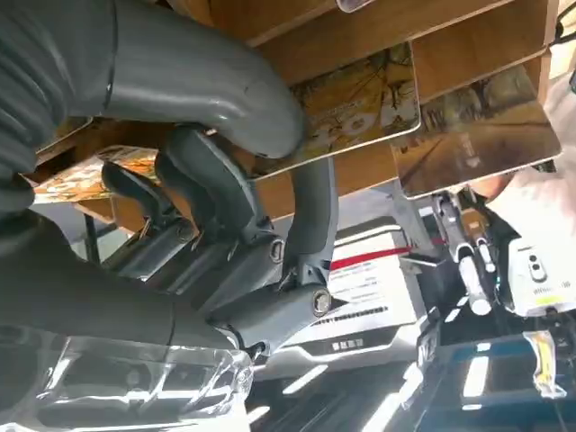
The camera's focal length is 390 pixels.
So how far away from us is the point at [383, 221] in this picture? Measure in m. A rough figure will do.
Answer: It's about 4.6 m away.
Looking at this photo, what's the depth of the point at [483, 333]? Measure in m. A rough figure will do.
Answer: Its depth is about 4.7 m.
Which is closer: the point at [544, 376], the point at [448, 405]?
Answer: The point at [544, 376] is in front.
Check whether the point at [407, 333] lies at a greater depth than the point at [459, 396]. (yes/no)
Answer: Yes.
